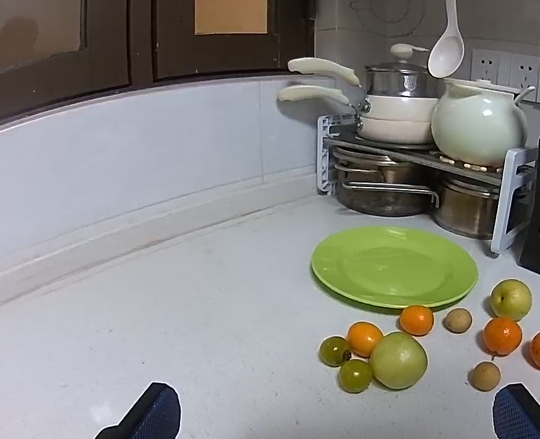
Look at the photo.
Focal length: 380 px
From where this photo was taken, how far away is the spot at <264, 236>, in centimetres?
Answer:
62.5 centimetres
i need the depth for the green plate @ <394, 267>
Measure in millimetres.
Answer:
494 millimetres
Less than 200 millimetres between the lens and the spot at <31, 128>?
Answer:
no
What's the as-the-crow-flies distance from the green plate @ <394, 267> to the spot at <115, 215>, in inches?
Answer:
17.4 inches
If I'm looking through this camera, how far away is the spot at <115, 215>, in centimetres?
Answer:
59.5 centimetres
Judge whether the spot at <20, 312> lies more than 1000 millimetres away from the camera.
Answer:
no
